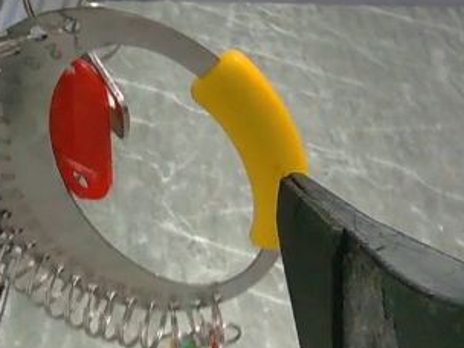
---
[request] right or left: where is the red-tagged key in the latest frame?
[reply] Left.
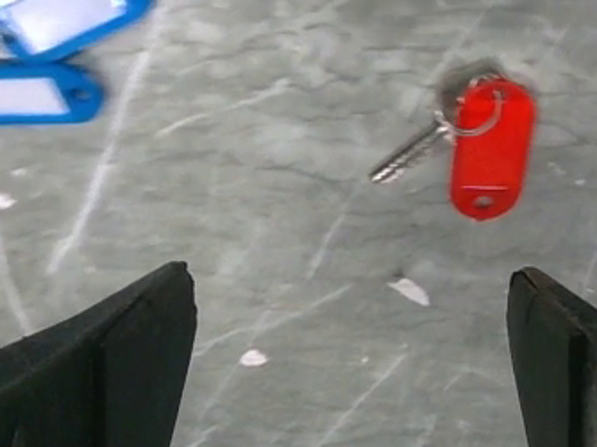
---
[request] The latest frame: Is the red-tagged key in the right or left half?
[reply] Right.
